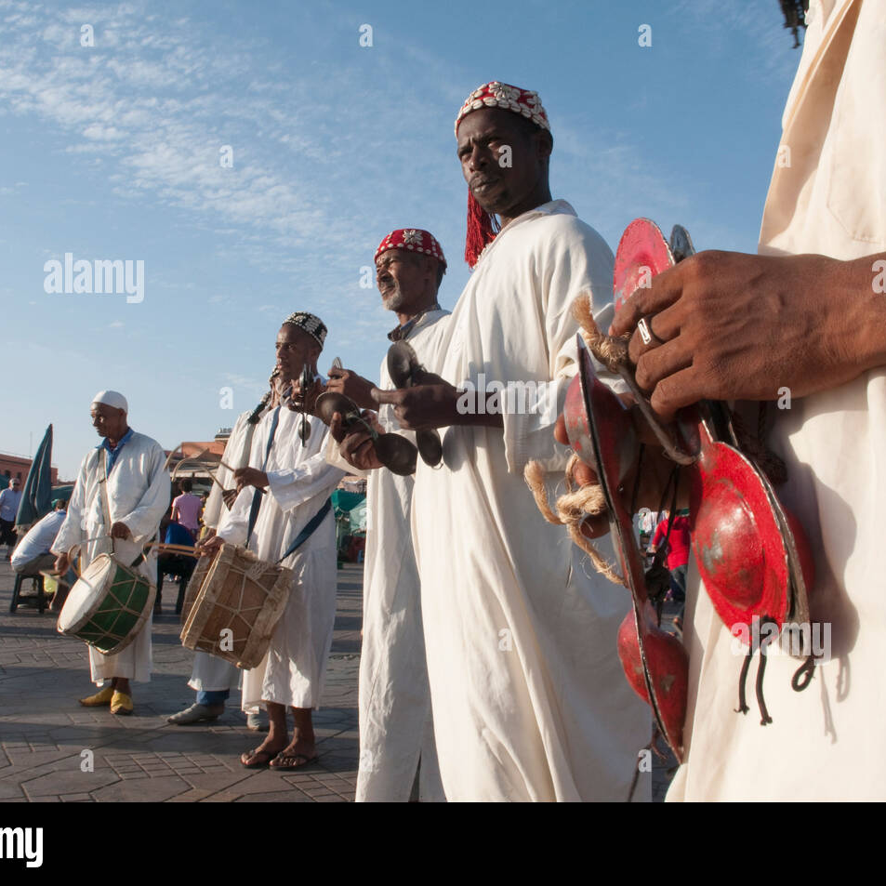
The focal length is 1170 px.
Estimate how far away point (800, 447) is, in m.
1.486
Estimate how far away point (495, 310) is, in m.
2.448
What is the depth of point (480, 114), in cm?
265.4
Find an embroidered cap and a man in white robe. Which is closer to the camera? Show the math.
Embroidered cap: at (505, 101), depth ≈ 265.1 cm
Man in white robe: at (482, 498), depth ≈ 234.6 cm
Depths: 234.6 < 265.1
Closer: man in white robe
